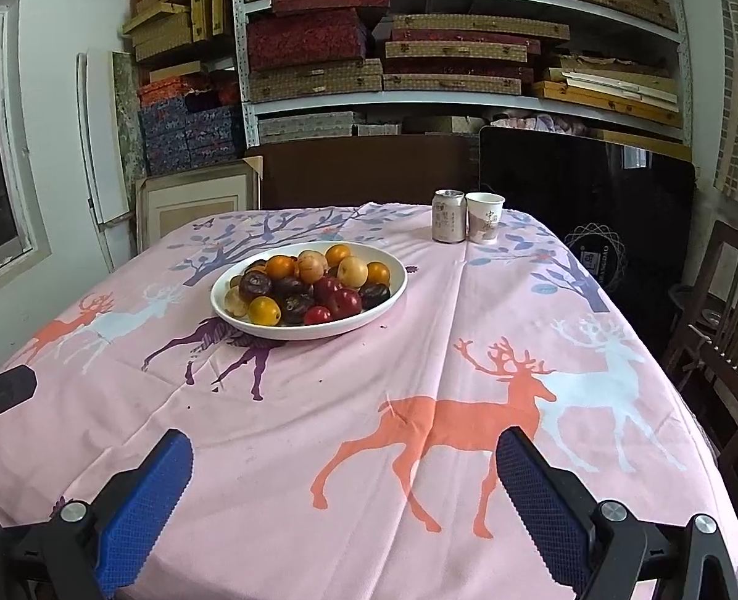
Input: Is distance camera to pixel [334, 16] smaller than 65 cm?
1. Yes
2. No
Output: 2.
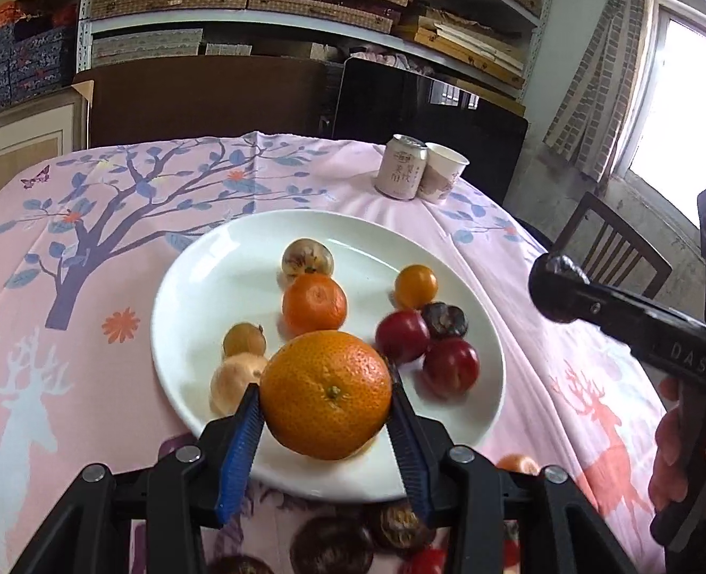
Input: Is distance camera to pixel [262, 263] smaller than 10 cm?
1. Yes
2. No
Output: 2.
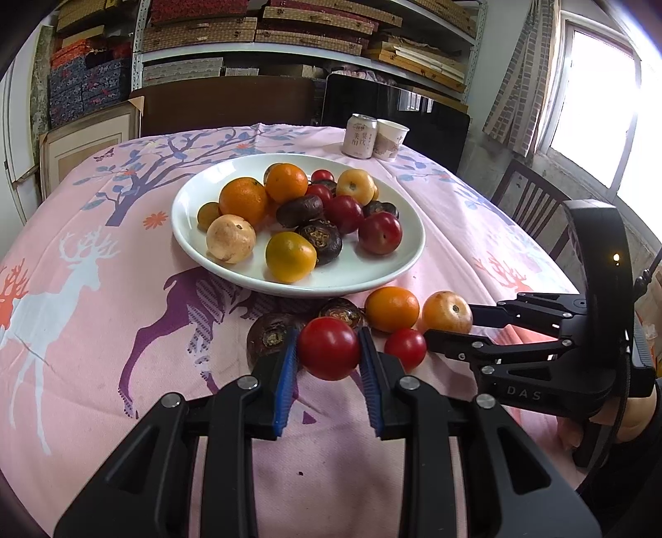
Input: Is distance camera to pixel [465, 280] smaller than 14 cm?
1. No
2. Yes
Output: 1.
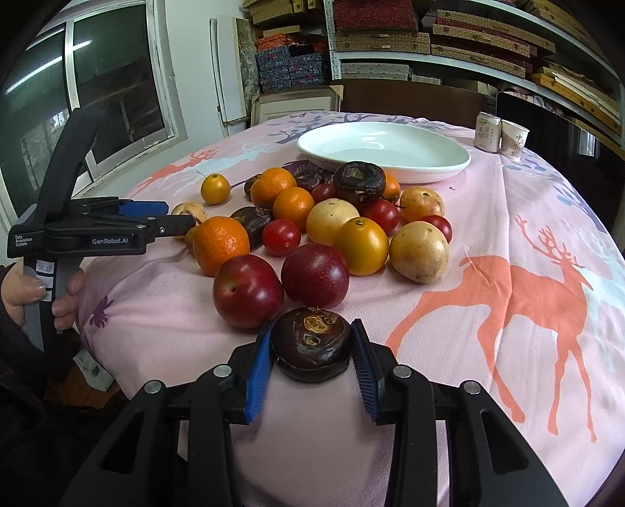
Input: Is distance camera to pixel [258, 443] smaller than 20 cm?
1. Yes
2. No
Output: 1.
